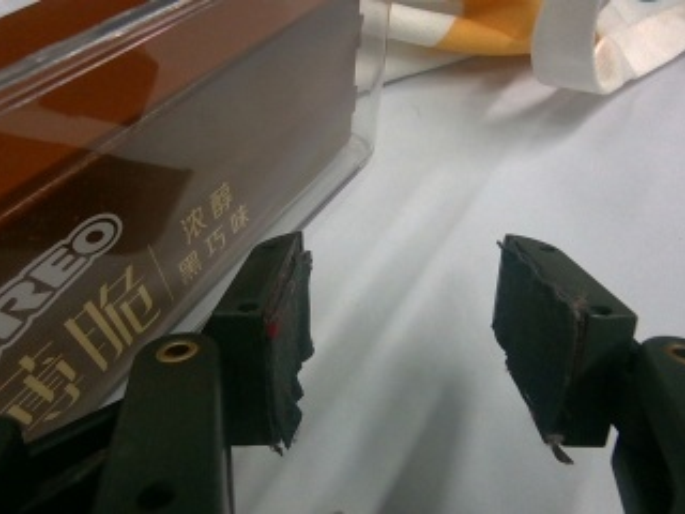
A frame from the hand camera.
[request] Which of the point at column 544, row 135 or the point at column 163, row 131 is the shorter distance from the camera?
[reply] point at column 163, row 131
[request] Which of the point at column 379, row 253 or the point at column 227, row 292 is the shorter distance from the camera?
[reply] point at column 227, row 292
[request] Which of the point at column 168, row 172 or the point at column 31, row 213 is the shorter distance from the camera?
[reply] point at column 31, row 213
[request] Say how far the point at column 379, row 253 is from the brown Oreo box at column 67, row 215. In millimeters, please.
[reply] 87
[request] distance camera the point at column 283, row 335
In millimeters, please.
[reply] 80
